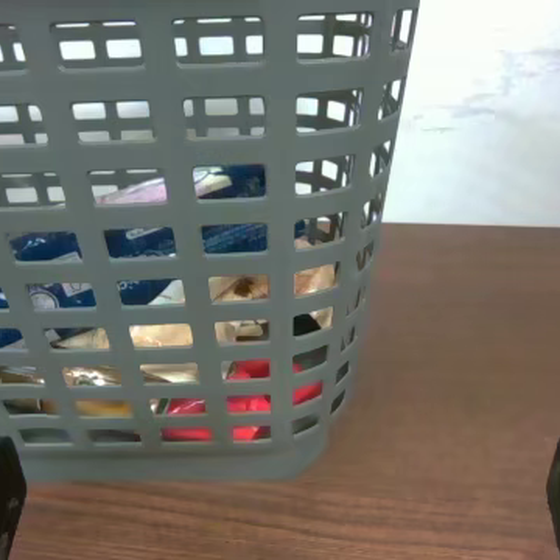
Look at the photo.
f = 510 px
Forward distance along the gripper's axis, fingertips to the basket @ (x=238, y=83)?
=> It's 3.7 in.
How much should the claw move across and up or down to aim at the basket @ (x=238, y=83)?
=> The offset is 0.7 in to the left and 2.4 in up.
